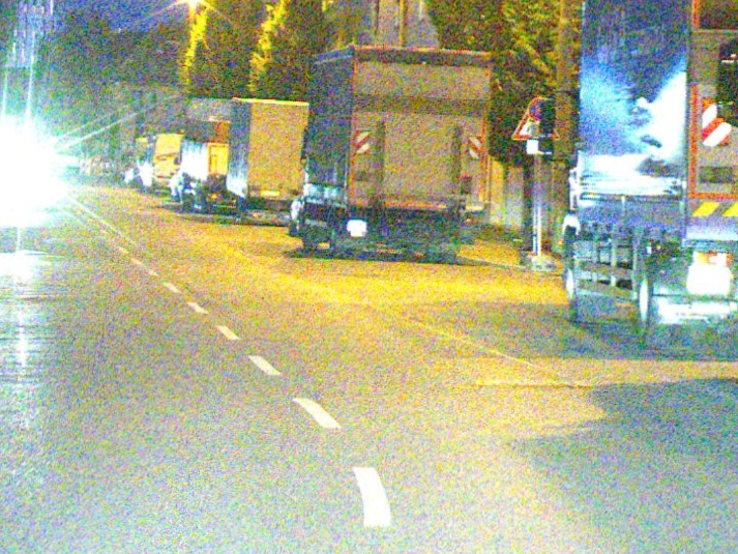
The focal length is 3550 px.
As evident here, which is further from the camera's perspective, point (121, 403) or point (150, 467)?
point (121, 403)

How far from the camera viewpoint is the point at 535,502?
16.6m

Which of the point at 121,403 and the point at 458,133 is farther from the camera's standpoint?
the point at 458,133

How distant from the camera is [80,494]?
16836 mm

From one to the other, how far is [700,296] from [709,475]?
50.6 feet

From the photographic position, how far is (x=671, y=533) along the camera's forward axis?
50.3 feet

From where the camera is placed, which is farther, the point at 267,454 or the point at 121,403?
the point at 121,403

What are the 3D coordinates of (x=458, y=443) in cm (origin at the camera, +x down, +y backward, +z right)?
(94, -2001, 50)

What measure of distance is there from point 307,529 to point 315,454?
3823 mm

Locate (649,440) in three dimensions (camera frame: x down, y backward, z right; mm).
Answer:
(945, -20586, 1633)

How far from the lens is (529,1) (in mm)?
77824

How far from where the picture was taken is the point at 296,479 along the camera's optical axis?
58.0ft

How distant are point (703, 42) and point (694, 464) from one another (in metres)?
12.8

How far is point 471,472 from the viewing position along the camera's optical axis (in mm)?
18219

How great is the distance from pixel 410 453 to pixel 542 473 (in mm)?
1191

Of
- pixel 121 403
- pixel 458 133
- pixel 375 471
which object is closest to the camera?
pixel 375 471

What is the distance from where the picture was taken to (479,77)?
213 feet

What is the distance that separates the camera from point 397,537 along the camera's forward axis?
1499 centimetres

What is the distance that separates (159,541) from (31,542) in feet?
1.73

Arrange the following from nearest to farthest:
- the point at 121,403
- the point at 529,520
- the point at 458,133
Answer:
the point at 529,520 < the point at 121,403 < the point at 458,133

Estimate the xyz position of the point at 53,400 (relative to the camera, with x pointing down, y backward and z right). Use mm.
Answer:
(806, -23421, -2074)

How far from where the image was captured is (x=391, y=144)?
6465 centimetres

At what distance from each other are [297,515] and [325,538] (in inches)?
37.6
